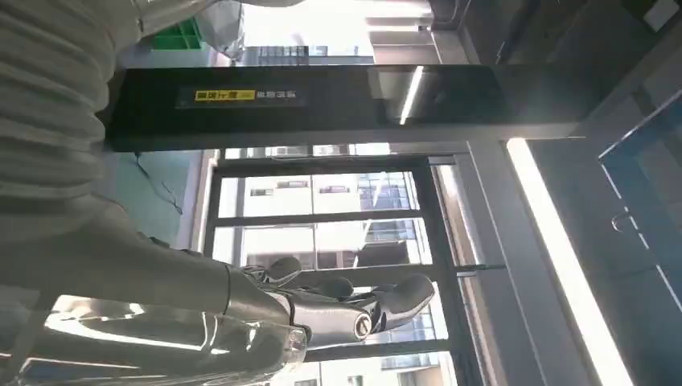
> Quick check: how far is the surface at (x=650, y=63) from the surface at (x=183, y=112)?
It's about 0.659 m.
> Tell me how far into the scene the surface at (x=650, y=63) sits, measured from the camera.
It's about 0.458 m away.
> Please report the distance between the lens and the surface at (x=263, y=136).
The surface at (x=263, y=136) sits about 0.524 m away.
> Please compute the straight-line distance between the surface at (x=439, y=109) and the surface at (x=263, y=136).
approx 0.279 m
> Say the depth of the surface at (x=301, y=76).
Its depth is about 0.578 m.
